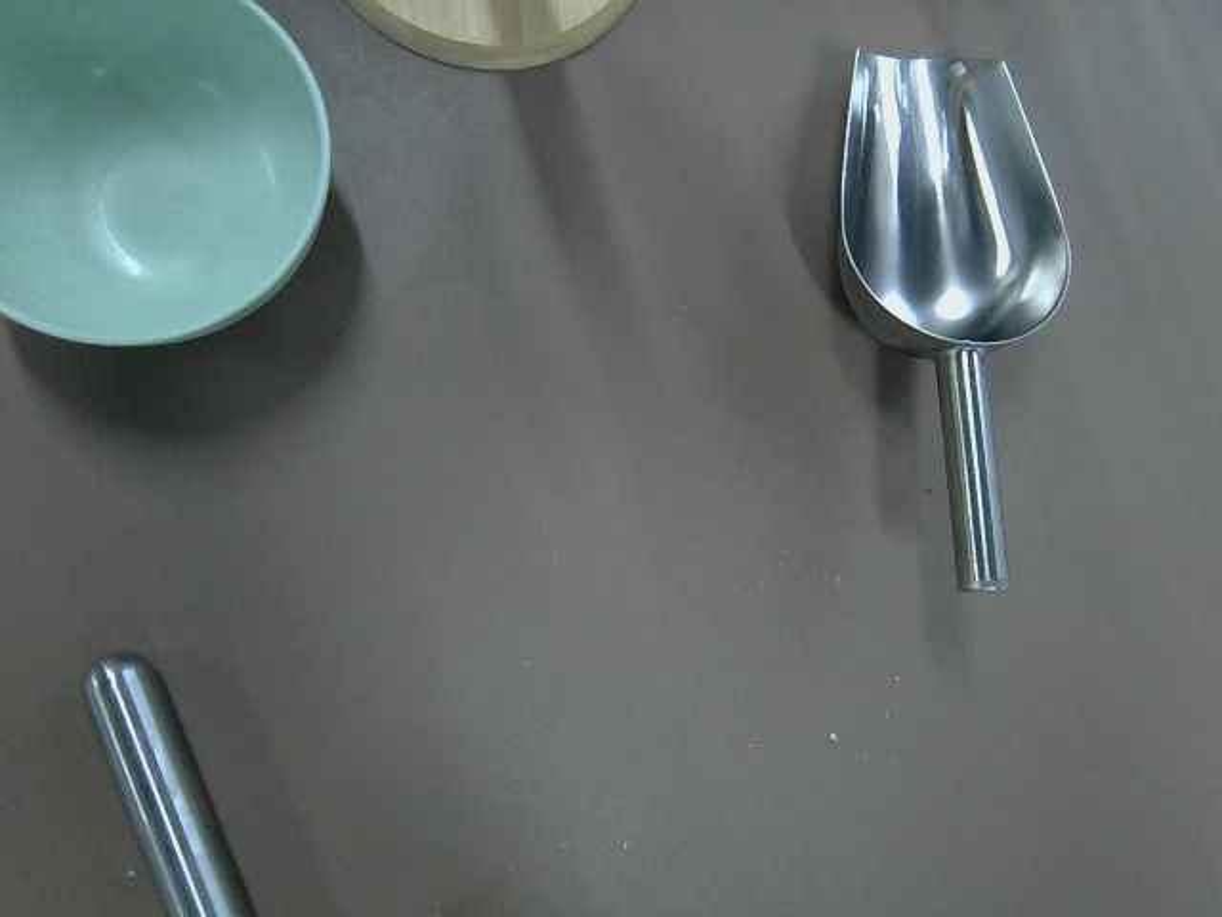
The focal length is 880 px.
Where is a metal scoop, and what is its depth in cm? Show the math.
Position in the image: (951, 230)
Edges: (860, 319), (1047, 319)
Size in the image = 1047 - 860 = 187 px
True size ≈ 7.4 cm
Depth = focal length * true size / size in the image = 880 * 7.4 / 187 = 34.8 cm
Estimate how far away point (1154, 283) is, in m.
0.409
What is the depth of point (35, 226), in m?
0.318
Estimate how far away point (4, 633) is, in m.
0.328
